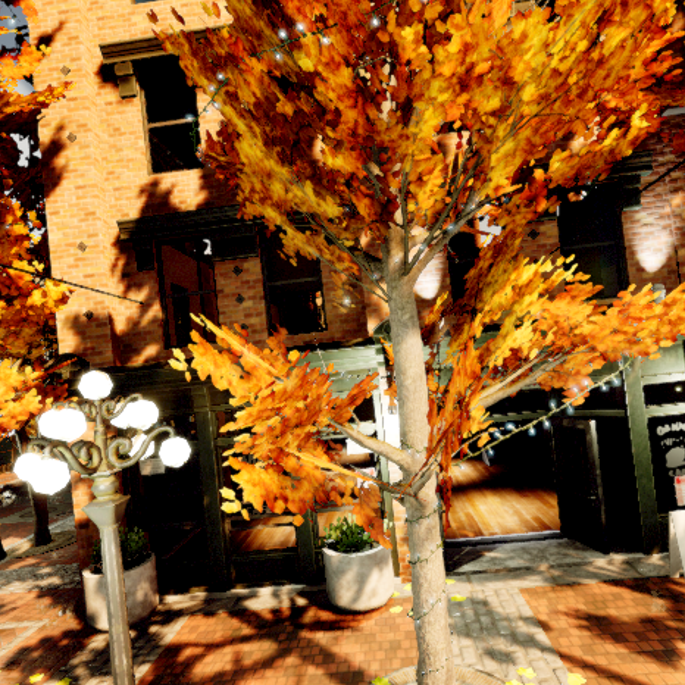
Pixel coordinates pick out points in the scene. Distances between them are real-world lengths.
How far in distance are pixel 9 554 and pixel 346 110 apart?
13.2 metres

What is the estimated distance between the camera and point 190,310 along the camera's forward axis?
1244 centimetres

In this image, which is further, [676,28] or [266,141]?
[676,28]

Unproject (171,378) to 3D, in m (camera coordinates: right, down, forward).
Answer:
(-2.80, 0.61, 7.80)

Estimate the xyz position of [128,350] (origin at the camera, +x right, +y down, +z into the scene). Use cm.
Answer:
(-365, 15, 817)

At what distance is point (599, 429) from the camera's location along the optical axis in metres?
11.1

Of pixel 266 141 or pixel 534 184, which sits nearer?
pixel 534 184

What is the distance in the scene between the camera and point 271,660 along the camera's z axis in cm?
578

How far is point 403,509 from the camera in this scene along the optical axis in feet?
24.5

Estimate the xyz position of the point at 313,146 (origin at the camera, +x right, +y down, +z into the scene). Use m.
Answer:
(-0.47, -3.28, 8.07)

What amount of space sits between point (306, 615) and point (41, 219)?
8.77 metres

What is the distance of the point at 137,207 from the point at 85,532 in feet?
18.3

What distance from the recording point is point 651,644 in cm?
517

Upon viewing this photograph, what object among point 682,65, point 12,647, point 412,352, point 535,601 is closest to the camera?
point 412,352

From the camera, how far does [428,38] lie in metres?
3.71

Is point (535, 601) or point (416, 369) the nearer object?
point (416, 369)

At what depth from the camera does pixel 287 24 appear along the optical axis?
3.52 meters

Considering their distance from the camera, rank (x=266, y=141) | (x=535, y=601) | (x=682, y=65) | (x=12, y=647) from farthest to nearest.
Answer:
(x=682, y=65), (x=12, y=647), (x=535, y=601), (x=266, y=141)

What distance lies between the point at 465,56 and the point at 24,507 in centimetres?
2040

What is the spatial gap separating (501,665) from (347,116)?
226 inches

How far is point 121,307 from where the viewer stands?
8.22 metres

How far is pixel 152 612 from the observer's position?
725 cm

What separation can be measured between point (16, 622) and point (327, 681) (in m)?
5.71
